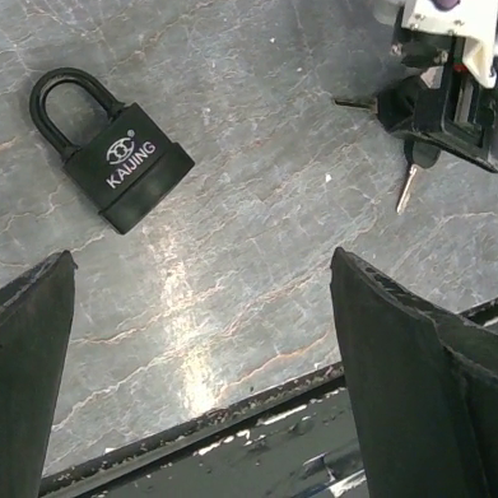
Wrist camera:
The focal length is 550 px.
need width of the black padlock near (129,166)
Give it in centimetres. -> Close to 5.1 cm.
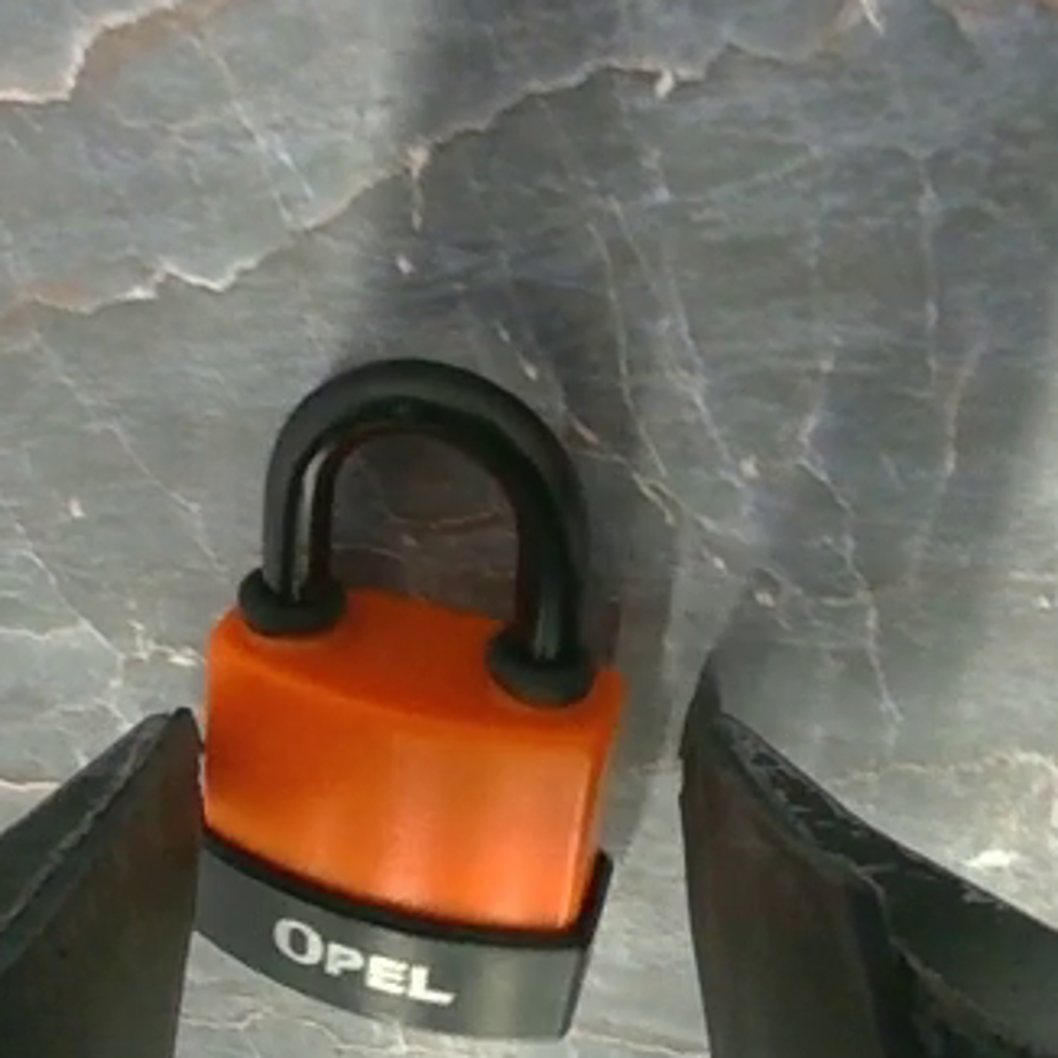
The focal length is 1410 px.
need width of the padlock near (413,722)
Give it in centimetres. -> Close to 4.1 cm.
